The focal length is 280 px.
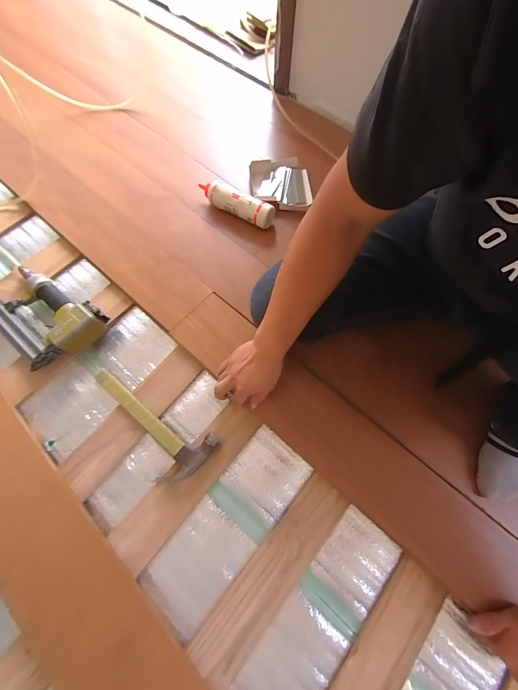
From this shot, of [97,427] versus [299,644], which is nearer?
[299,644]

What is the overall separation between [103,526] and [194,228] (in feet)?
2.252

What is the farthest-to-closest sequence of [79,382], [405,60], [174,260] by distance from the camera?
[174,260] > [79,382] > [405,60]

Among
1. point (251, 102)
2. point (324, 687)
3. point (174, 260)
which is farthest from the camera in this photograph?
point (251, 102)

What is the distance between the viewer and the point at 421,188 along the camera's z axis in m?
0.235

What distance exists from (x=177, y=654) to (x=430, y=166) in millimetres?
993

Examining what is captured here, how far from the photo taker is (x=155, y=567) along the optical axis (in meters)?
0.499

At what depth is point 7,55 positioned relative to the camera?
40.51 inches

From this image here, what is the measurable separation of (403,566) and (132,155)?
1186mm

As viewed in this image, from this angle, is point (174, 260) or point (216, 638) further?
point (174, 260)

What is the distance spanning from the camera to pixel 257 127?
0.998 metres

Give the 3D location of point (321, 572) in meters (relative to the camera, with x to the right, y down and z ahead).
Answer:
(0.111, 0.401, 0.496)

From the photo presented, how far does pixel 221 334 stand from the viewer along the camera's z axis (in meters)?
0.623

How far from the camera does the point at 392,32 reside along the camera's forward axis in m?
0.883

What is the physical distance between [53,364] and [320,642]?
725 mm

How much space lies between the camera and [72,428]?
0.580 m

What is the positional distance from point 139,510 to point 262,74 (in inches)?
56.67

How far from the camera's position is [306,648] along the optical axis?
46.0cm

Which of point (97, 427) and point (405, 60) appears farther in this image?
point (97, 427)

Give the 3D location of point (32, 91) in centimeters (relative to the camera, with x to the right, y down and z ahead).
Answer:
(-71.0, -79.9, 86.2)

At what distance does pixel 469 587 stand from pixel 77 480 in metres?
0.710

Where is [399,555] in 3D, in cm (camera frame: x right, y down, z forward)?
(25.4, 37.7, 49.9)

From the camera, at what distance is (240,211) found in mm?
690
